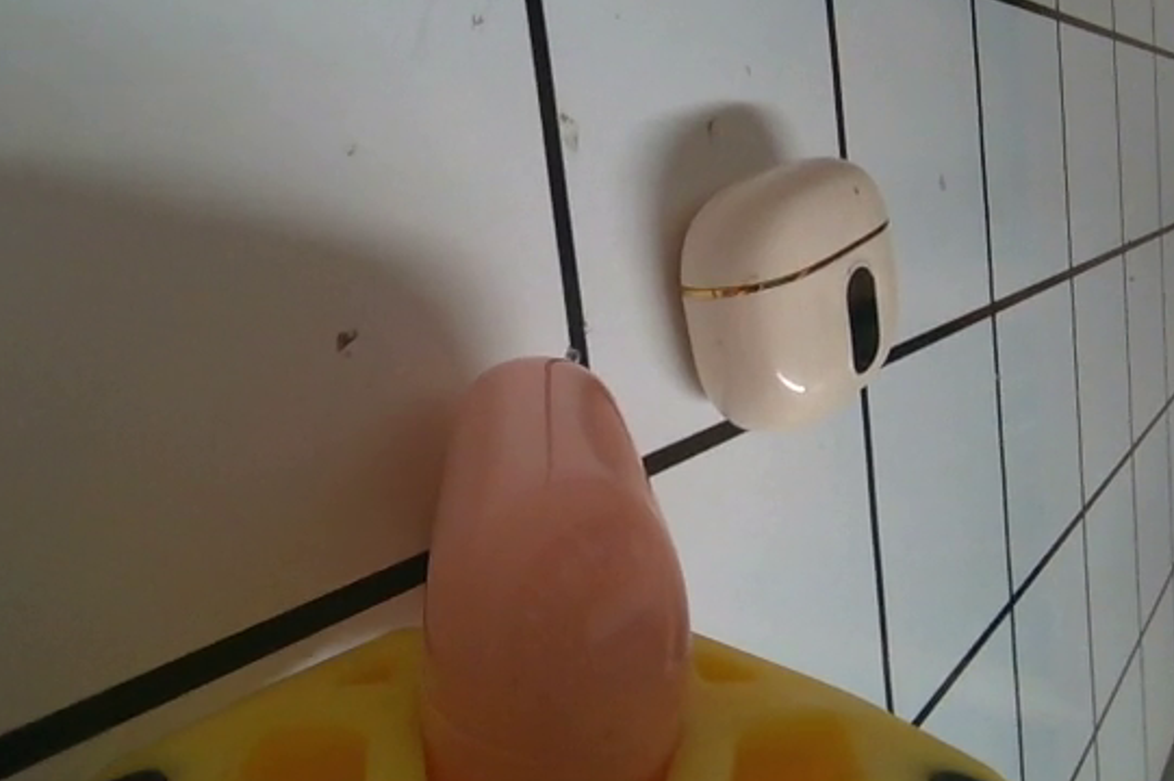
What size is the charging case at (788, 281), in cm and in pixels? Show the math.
Physical size ≈ 4.3 cm
Endpoints: (770, 173), (811, 419)
Size in pixels = √((811 − 770)² + (419 − 173)²) = 249 px
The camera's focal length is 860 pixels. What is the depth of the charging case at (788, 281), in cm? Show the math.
Distance from the camera = focal length × physical size / size in pixels = 860 × 4.3 / 249 = 14.9 cm
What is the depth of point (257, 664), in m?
0.096
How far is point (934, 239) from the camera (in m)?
0.238
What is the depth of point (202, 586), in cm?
9.2
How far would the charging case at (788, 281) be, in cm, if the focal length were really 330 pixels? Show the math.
Distance from the camera = focal length × physical size / size in pixels = 330 × 4.3 / 249 = 5.7 cm
